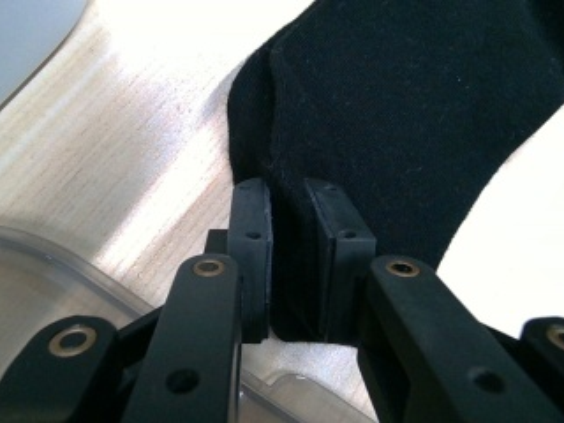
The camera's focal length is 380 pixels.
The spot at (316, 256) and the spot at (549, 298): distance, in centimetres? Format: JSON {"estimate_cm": 10.3}
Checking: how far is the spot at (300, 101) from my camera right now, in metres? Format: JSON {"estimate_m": 0.106}
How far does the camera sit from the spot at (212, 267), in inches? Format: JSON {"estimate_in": 2.5}
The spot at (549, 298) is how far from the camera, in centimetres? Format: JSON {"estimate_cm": 13.6}
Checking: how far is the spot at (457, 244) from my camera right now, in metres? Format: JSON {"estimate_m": 0.129}
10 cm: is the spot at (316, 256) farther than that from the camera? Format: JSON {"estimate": false}
